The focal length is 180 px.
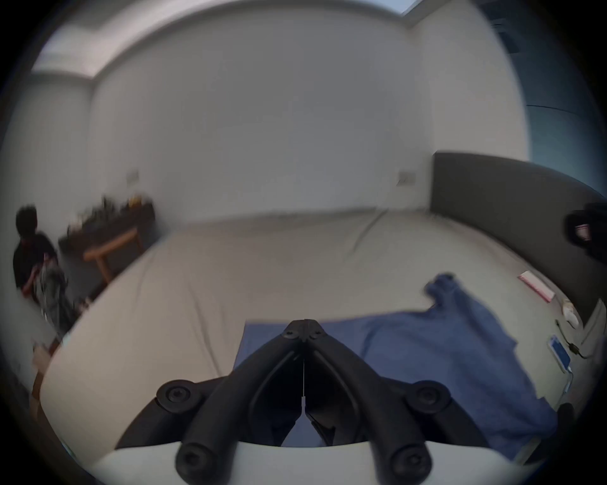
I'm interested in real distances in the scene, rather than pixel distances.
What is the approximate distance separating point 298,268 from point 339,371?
501mm

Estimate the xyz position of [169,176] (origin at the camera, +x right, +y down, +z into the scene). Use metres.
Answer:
(-0.982, -0.491, 1.018)

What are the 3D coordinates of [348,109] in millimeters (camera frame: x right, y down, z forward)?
(296, -894, 955)

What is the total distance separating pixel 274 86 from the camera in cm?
85.5

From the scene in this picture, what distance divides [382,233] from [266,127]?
36.96 inches

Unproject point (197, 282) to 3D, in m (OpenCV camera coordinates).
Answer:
(-0.331, 0.124, 0.491)

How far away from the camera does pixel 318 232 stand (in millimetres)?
827

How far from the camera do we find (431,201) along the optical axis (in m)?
1.204

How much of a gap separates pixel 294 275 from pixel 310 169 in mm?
830

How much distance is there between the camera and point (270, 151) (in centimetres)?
104.3

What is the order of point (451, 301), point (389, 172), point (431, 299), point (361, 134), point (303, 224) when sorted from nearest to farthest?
1. point (451, 301)
2. point (431, 299)
3. point (303, 224)
4. point (361, 134)
5. point (389, 172)

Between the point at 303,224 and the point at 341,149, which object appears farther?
the point at 341,149

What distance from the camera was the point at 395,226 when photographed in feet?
2.890

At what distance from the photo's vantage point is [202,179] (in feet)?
3.498

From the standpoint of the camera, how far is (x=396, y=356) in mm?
263

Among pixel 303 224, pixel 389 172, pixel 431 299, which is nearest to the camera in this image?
pixel 431 299

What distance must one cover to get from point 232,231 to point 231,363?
0.719 meters

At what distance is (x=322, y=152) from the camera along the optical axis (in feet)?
3.521

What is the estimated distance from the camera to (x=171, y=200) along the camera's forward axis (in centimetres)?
109.6

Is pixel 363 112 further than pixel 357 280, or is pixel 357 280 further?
pixel 363 112

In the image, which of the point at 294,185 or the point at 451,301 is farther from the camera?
the point at 294,185

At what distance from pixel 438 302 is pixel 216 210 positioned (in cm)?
132.0

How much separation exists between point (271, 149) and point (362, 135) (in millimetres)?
623
